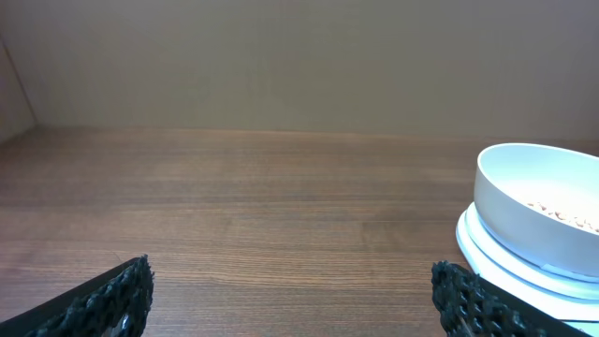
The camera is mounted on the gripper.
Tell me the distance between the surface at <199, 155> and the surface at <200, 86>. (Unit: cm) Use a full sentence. Going straight from the surface at <199, 155> to the surface at <200, 86> covers 14.6 cm.
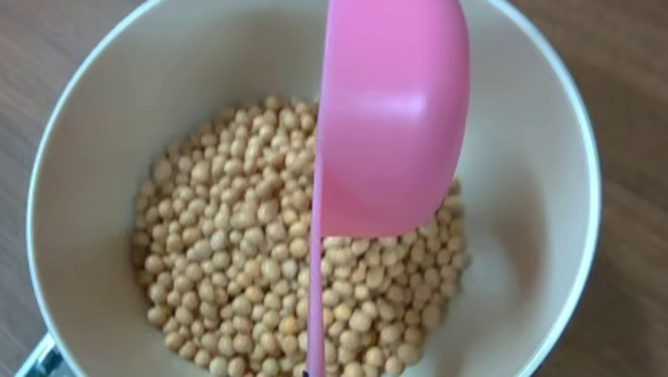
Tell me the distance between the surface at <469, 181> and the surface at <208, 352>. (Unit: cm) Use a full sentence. Going straight from the surface at <469, 181> to the surface at <208, 352> covers 11.7 cm.
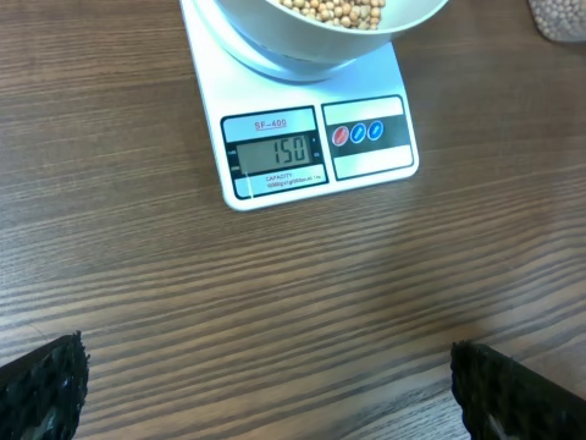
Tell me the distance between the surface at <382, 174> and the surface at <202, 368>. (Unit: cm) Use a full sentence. Going straight from the surface at <382, 174> to the surface at <202, 368> covers 18.3 cm.
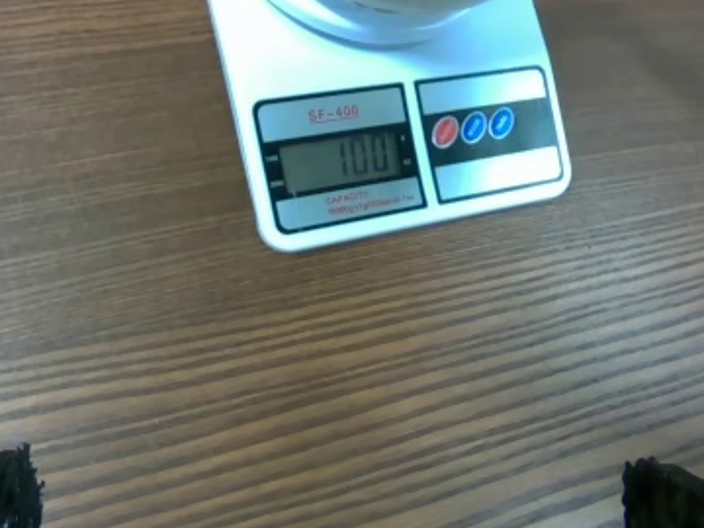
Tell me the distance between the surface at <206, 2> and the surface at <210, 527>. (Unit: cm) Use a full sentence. Going straight from the surface at <206, 2> to the surface at <210, 527> covers 22.2 cm.
